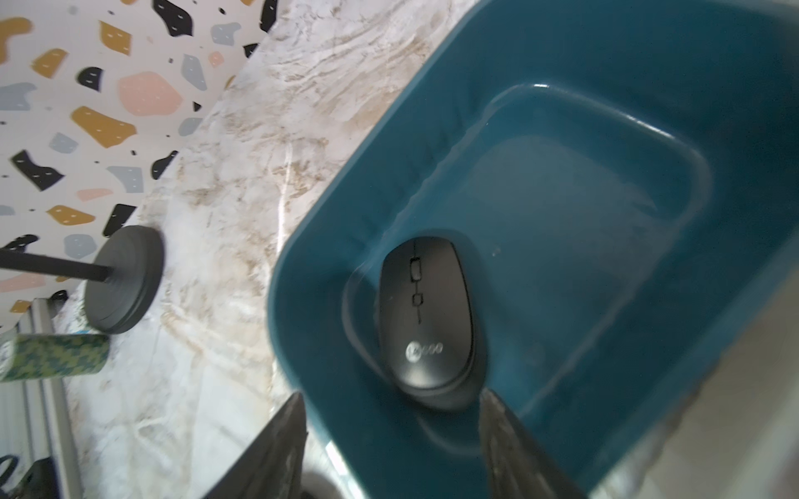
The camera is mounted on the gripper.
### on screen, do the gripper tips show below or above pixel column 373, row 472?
In the photo, the gripper tips are above pixel column 373, row 472.

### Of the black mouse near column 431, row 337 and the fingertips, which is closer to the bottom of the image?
The fingertips are closer to the bottom edge than the black mouse near column 431, row 337.

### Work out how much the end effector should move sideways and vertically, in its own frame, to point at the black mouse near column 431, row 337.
Shift 19 millimetres right and 20 millimetres down.

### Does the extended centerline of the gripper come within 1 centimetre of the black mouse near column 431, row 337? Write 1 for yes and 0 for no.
0

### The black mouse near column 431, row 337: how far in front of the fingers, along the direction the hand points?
53 millimetres from the fingertips.

